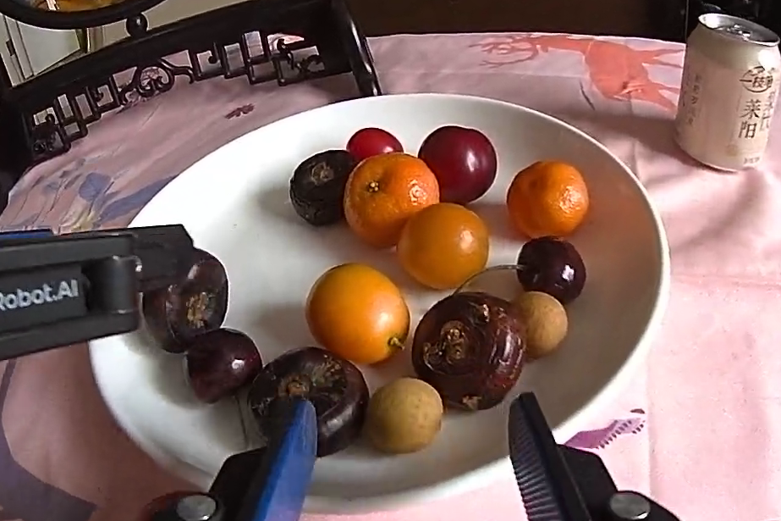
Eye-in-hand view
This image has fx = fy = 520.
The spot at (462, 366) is 1.1 inches above the table.
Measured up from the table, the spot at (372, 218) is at 1.1 inches.
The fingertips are 2.0 inches off the table.
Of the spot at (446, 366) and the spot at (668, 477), the spot at (668, 477) is lower.
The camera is 6.5 inches above the table.
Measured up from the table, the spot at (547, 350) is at 0.7 inches.
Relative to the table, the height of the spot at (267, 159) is 0.8 inches.
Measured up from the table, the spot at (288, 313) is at 0.0 inches.
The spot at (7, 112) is 2.8 inches above the table.
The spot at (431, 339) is 1.1 inches above the table.
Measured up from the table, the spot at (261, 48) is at 1.7 inches.
